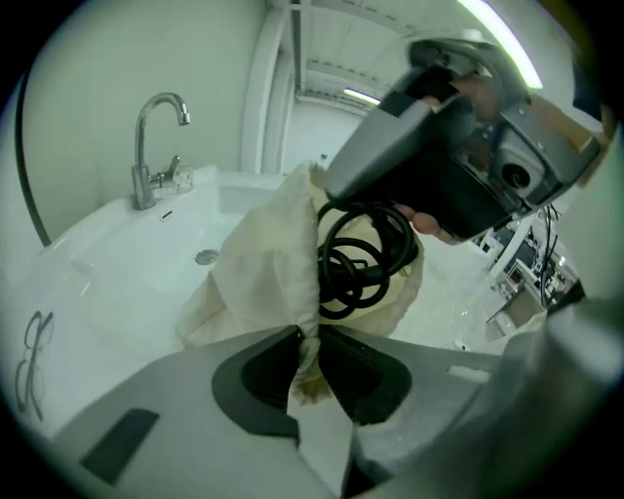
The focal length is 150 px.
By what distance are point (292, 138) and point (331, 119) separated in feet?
3.793

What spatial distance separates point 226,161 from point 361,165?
1.322 metres

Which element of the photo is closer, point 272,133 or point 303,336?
point 303,336

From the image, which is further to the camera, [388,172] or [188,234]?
[188,234]

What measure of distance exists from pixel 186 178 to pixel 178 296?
32.4 centimetres

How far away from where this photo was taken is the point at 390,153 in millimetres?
56

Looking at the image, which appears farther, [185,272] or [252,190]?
[252,190]

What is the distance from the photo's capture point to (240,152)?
1.192 m

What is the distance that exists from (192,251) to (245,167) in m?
1.309

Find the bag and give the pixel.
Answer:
(257, 269)

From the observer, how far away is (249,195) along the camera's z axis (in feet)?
1.763

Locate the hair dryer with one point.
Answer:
(364,260)

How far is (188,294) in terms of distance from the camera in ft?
0.871

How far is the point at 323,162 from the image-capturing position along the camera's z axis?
12.330 ft

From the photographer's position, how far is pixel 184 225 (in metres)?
0.335

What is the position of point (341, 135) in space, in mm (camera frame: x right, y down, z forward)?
(835, -3158, 3372)

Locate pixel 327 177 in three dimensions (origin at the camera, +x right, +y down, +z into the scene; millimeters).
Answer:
(10, -45, 85)

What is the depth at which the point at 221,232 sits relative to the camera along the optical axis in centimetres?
45.3

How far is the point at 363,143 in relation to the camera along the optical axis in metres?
0.064
